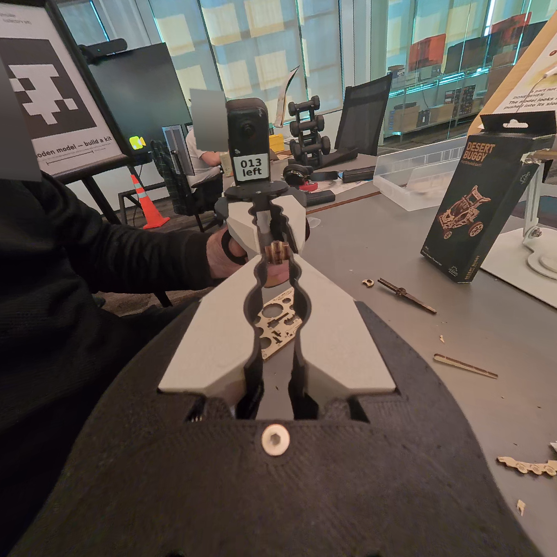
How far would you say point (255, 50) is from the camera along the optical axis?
156.07 inches

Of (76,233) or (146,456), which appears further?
(76,233)

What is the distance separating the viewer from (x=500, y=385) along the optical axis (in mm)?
226

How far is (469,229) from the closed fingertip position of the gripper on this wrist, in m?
0.309

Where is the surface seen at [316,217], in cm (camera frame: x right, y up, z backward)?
(10.9, 17.6, -67.0)

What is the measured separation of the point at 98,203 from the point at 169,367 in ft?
2.383

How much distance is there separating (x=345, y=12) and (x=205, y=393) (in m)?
5.958

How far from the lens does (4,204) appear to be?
23.5 cm

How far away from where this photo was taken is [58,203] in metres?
0.313

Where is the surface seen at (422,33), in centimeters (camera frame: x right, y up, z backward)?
(247.6, 420.7, -401.7)

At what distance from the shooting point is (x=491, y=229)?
0.293 meters

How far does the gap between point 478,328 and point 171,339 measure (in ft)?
1.126

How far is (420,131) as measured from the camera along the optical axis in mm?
4622

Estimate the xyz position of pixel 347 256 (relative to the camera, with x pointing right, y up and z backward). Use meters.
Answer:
(0.139, 0.045, -0.470)

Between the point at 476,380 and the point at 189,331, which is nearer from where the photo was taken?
the point at 189,331

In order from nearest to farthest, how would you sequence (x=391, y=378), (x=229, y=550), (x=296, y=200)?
(x=229, y=550) < (x=391, y=378) < (x=296, y=200)

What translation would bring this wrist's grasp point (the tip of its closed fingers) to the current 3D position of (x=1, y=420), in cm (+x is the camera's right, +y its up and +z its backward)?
(-21.4, -12.4, -2.7)

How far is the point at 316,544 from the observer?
0.037 metres

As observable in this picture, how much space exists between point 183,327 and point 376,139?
1658 millimetres

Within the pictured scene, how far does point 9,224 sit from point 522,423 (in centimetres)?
50.8

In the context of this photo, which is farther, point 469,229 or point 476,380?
point 469,229

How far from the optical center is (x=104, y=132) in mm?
579

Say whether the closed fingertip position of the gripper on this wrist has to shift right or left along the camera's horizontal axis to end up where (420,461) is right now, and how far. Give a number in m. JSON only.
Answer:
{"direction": "right", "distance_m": 0.028}

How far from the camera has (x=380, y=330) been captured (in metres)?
0.082

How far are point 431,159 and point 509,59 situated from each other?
17.536 ft

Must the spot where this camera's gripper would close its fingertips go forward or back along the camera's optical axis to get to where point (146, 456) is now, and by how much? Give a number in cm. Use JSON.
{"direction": "back", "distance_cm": 10.6}

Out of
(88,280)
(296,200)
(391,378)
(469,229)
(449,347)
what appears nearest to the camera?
(391,378)
